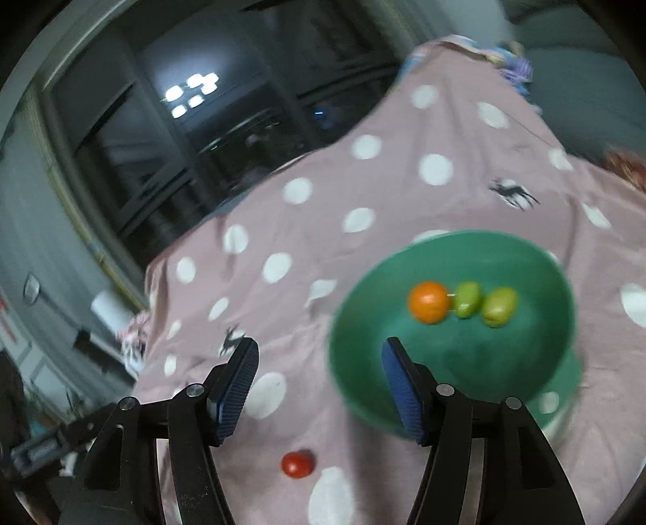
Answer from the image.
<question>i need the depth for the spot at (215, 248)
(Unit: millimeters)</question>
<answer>The z-distance from the camera to the spot at (215, 248) is 611 mm.</answer>
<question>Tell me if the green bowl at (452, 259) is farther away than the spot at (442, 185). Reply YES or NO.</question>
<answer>NO</answer>
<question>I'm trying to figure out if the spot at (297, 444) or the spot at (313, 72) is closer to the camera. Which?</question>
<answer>Of the spot at (297, 444) and the spot at (313, 72), the lower depth value goes to the spot at (297, 444).</answer>
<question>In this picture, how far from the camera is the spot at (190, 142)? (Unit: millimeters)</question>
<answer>The photo places the spot at (190, 142) at a depth of 1001 mm.</answer>
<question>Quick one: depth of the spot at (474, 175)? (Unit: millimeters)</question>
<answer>The estimated depth of the spot at (474, 175) from the camera is 384 mm.</answer>
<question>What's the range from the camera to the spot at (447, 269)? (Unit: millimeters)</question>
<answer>The spot at (447, 269) has a depth from the camera of 246 mm.</answer>
